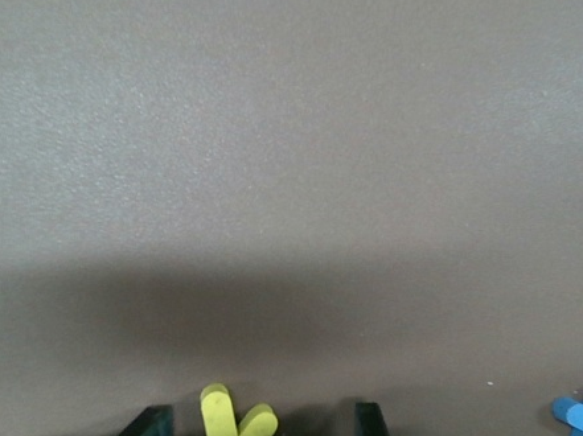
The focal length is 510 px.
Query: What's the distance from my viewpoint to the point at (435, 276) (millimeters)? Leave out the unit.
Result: 168
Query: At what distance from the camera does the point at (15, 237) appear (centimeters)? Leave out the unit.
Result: 14.0
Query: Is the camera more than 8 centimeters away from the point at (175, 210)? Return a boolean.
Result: True
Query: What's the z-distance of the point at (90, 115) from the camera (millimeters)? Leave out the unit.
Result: 145
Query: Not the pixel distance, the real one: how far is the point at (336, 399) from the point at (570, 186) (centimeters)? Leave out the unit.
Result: 11.1
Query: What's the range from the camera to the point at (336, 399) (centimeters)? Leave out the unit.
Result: 16.0
